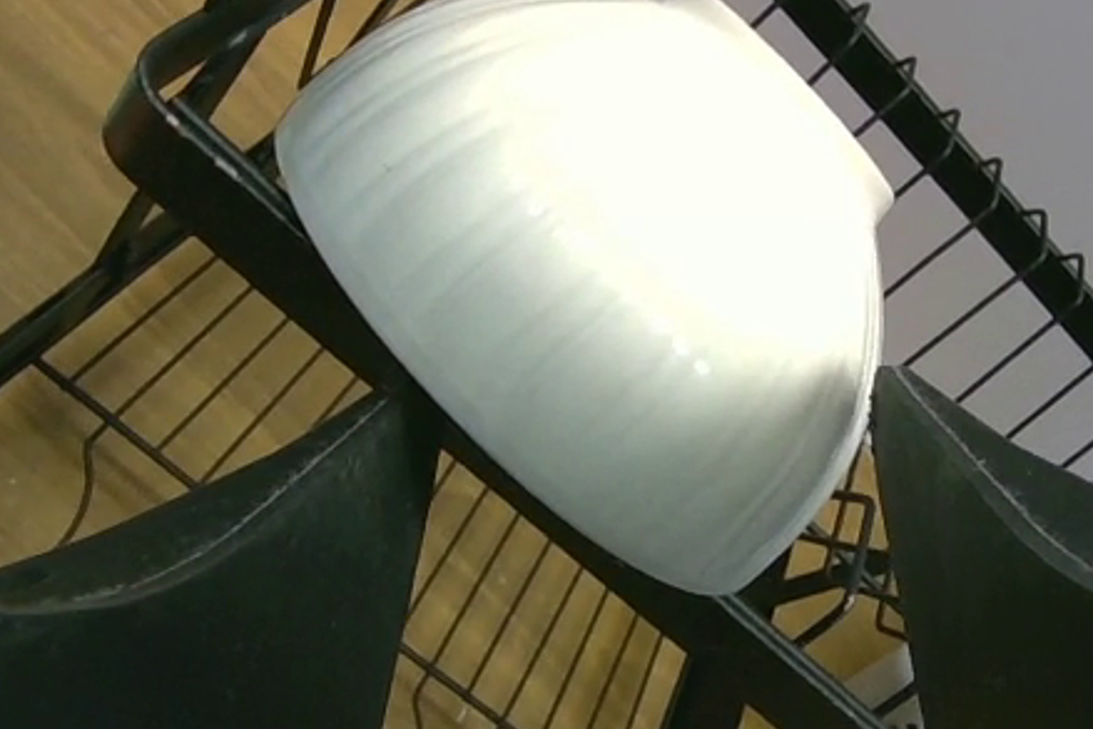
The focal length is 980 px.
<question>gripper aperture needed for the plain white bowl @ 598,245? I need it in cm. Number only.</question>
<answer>9.3</answer>
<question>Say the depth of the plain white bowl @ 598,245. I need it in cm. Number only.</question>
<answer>12.8</answer>
